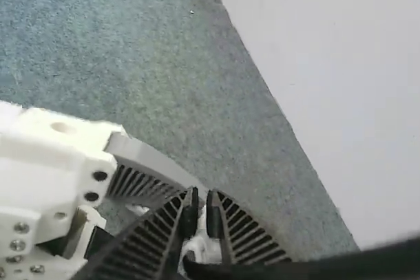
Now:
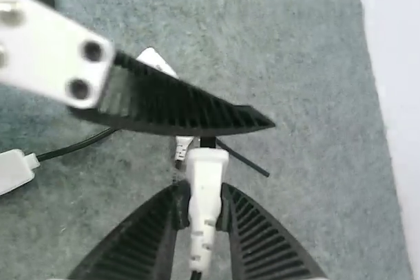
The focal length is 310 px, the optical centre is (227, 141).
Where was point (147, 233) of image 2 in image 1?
on the gripper
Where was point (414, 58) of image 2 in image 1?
[338, 146]
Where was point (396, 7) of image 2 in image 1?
[314, 113]
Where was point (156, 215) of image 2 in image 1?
on the gripper
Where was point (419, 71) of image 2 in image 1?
[346, 155]
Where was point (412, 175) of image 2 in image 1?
[374, 243]
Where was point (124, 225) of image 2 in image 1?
on the gripper
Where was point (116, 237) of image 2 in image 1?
on the gripper
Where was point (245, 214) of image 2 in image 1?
on the gripper
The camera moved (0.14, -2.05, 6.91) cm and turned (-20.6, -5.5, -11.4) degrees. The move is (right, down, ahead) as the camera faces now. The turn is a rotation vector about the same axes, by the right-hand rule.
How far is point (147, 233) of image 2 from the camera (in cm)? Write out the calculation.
Match in image 1: it moves with the camera, so can't triangulate
Depth by eye: about 9.7 cm
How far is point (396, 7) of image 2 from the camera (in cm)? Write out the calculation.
Match in image 1: (314, 113)
Lens distortion: small
With the camera's turn undone = (314, 113) rotated by (20.6, 5.5, 11.4) degrees = (374, 13)
Shift in x = 374 - 396 = -22 px
Pixels from centre = 374 - 227 = 147 px
Depth = (focal length * move right - pixels from centre * move ahead) / shift = (310 * 0.14 - 147 * 6.91) / (-22) = (43.4 - 1015.77) / (-22) = -972.37 / (-22) = 44.2 cm
